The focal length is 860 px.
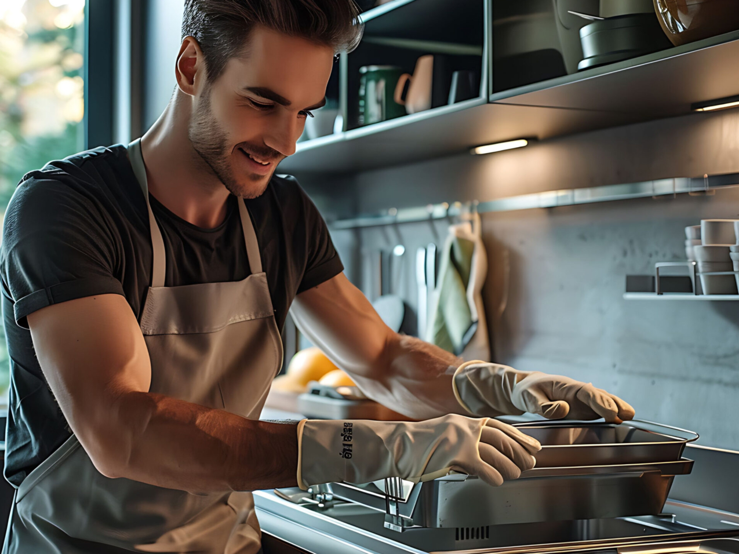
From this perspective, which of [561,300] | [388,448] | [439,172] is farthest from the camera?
[439,172]

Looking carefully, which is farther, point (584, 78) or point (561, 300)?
point (561, 300)

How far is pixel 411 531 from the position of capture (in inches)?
49.1

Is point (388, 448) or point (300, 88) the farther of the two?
point (300, 88)

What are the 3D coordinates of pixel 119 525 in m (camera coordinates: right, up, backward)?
(-0.35, -0.34, -1.18)

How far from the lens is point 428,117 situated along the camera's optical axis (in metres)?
1.70

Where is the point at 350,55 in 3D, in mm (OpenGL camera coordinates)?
(-45, 521, -2021)

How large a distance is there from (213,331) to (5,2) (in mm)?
2004

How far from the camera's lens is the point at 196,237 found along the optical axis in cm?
129

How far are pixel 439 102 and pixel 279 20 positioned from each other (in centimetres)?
69

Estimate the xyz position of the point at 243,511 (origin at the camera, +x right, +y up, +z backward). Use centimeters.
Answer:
(-20, -36, -133)

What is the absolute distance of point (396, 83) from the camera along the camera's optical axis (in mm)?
1900

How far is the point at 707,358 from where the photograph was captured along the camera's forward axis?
5.11 feet

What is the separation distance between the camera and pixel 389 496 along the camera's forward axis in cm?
113

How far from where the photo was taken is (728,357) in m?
1.52

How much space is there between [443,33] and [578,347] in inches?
29.9

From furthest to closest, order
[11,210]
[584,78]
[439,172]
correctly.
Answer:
[439,172], [584,78], [11,210]

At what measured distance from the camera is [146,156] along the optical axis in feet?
4.26

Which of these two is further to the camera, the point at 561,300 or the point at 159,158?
the point at 561,300

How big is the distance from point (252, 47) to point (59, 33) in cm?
197

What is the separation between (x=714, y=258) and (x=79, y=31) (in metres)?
2.29

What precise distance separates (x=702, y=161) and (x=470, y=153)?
0.66 metres

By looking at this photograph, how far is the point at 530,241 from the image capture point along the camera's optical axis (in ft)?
6.41
